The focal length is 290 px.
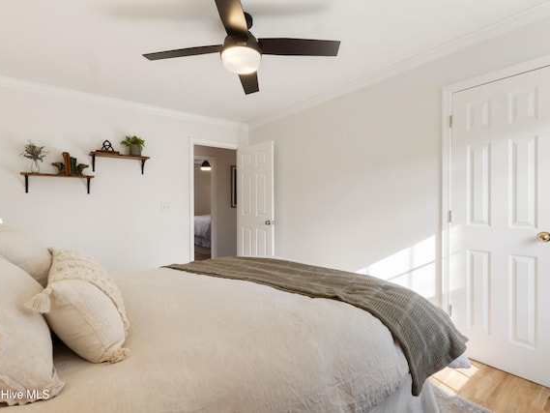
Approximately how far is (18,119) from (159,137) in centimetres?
141

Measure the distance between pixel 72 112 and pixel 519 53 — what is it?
4.14m

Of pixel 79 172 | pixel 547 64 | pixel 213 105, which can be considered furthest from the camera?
pixel 213 105

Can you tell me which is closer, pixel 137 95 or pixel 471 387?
pixel 471 387

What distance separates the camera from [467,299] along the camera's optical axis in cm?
231

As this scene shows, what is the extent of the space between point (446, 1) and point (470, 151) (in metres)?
1.07

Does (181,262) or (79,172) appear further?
(181,262)

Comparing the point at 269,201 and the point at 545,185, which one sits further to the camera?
the point at 269,201

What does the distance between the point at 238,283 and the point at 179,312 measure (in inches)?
18.3

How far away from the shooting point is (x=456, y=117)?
7.77ft

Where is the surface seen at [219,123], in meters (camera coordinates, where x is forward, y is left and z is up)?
(4.35, 0.83, 1.25)

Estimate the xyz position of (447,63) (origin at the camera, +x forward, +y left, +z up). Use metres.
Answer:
(2.44, -1.43, 1.19)

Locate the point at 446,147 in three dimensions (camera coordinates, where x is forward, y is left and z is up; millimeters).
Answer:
(2416, -1412, 487)

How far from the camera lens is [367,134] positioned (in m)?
3.01

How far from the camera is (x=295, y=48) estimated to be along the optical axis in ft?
5.89

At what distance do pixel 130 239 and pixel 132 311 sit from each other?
269 centimetres

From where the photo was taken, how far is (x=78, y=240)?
128 inches

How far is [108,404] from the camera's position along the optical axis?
27.3 inches

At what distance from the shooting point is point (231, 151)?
588 cm

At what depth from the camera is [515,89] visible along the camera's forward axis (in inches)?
81.3

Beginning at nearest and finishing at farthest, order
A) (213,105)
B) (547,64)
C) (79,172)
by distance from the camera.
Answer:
(547,64)
(79,172)
(213,105)

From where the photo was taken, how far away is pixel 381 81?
2880 mm

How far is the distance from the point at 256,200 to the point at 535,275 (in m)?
3.03
